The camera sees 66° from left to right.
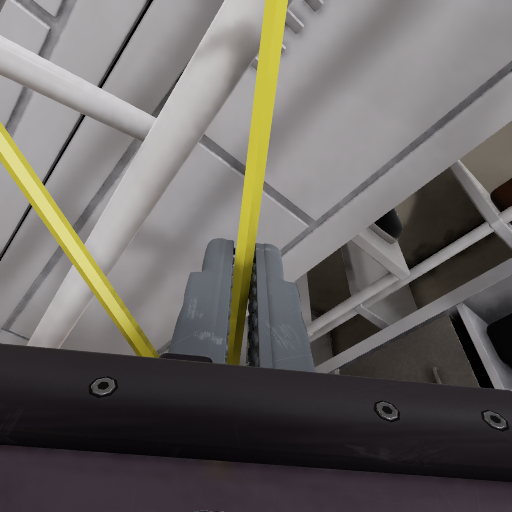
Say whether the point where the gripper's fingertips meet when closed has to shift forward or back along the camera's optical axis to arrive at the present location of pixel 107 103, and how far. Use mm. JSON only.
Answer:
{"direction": "forward", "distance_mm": 87}

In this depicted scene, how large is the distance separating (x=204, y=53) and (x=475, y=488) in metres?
0.202

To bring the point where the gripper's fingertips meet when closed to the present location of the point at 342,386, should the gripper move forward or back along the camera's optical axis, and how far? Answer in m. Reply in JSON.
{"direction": "back", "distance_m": 0.089}

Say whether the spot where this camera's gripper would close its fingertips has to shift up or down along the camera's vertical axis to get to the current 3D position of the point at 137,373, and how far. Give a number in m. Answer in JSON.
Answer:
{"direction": "down", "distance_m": 0.019}

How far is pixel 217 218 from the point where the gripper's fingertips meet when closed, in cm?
43.8

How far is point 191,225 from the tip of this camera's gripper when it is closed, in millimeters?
453

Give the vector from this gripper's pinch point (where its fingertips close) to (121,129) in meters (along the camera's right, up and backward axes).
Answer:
(-0.085, 0.088, -0.101)

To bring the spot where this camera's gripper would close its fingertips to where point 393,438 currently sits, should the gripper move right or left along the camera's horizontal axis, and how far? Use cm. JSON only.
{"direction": "right", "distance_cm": 2.9}

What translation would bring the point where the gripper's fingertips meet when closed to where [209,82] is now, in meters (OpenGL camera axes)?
(-0.018, 0.092, -0.038)

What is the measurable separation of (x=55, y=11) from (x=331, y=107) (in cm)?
32.2

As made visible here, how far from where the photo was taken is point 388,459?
62 millimetres

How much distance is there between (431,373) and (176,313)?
542mm

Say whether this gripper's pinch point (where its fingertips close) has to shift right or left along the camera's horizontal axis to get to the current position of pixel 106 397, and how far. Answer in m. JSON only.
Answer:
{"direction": "left", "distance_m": 0.019}

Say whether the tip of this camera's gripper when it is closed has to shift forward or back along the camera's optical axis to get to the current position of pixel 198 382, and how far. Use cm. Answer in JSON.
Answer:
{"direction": "back", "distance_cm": 9.3}

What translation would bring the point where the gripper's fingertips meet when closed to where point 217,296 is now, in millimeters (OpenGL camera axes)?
(-6, -10, 44)

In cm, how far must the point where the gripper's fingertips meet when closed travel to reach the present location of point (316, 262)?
49.7

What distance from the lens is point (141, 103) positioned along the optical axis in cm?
48.1

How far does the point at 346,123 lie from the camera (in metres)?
0.492

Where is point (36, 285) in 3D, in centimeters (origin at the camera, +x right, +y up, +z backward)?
(-39.8, -5.3, -71.0)

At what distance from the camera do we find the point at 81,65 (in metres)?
0.454
